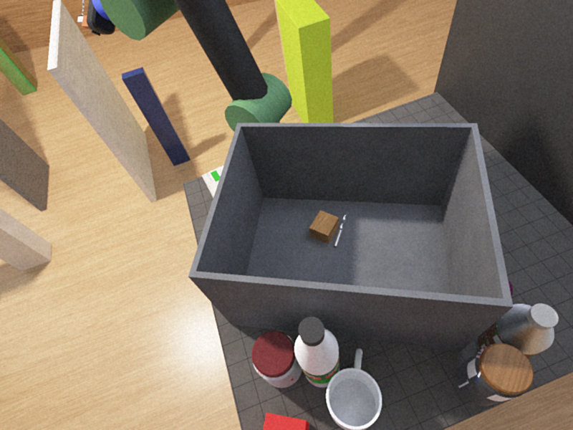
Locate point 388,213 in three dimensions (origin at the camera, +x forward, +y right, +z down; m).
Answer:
(0.744, 0.215, -0.004)

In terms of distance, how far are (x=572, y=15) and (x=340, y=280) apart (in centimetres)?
56.2

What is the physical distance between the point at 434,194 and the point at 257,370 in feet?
1.55

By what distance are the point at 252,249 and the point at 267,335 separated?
23.4 centimetres

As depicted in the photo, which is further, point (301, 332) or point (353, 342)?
point (353, 342)

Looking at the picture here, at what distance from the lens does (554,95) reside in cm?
61.6

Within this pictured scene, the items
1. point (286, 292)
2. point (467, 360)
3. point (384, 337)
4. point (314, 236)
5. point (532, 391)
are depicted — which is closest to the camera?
point (286, 292)

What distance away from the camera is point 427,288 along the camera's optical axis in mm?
645

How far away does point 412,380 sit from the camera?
0.57 metres

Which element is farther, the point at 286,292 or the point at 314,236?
the point at 314,236

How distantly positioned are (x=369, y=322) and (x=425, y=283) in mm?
182

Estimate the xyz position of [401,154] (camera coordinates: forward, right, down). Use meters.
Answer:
(0.631, 0.205, -0.108)

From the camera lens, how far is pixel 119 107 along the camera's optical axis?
1.73m

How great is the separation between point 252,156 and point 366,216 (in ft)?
0.88

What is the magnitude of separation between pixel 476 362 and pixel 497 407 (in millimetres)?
856

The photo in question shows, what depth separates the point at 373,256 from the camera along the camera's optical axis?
69.4cm

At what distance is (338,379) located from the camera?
0.55 meters

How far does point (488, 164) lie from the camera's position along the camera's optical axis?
781 millimetres

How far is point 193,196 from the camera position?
2.777ft

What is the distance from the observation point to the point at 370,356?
0.60 meters

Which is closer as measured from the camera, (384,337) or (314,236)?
(384,337)

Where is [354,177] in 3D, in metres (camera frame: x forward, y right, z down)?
(0.703, 0.135, -0.075)

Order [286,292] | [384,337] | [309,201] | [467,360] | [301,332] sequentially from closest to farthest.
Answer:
1. [301,332]
2. [286,292]
3. [467,360]
4. [384,337]
5. [309,201]
